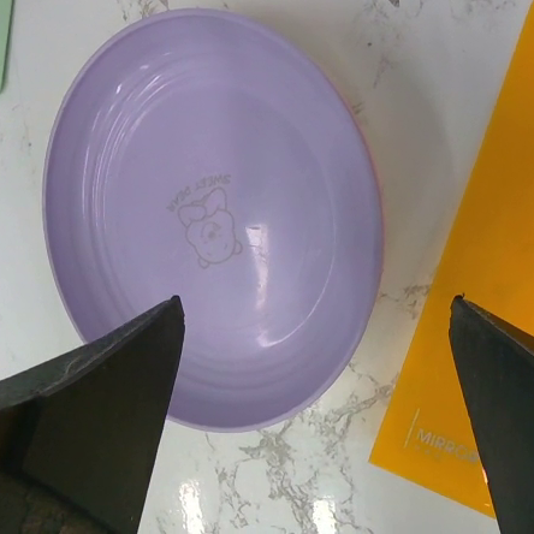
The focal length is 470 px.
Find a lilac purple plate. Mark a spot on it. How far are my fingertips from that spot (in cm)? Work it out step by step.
Where the fingertips would meet: pixel (315, 312), depth ≈ 14.9 cm
Lilac purple plate: pixel (209, 176), depth ≈ 26.0 cm
Forward = object depth - fingertip depth = 26.0 - 14.9 = 11.1 cm
Right of the fingertips ≈ -6.0 cm
Down from the fingertips ≈ -6.0 cm
Straight-line distance = sqrt(forward^2 + right^2 + down^2) = sqrt(11.1^2 + (-6.0)^2 + (-6.0)^2) = 14.0 cm
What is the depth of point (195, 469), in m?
0.30
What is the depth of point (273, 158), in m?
0.24
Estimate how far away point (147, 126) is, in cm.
26.6
